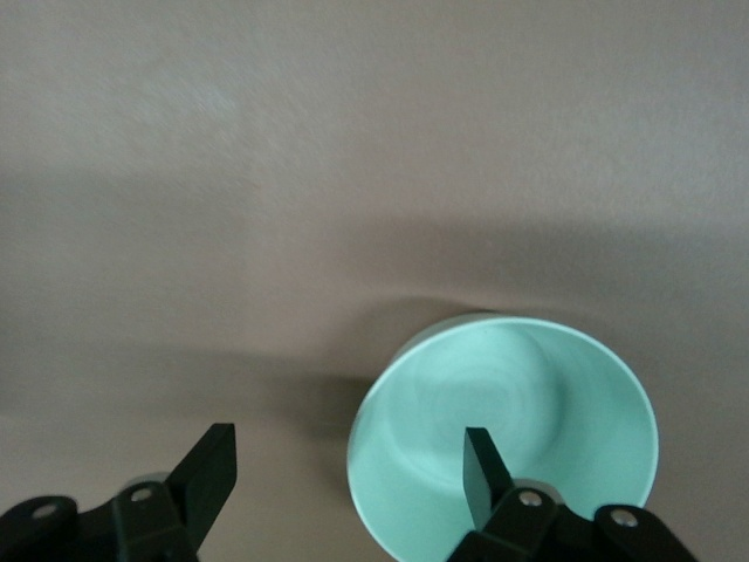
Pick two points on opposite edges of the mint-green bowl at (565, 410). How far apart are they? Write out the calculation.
True size: about 11.4 cm
Opposite edges: (347, 467), (641, 386)
Apparent size = sqrt((641 - 347)^2 + (467 - 386)^2) = 305 px
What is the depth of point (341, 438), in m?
0.22
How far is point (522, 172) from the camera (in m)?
0.19
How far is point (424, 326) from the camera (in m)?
0.21
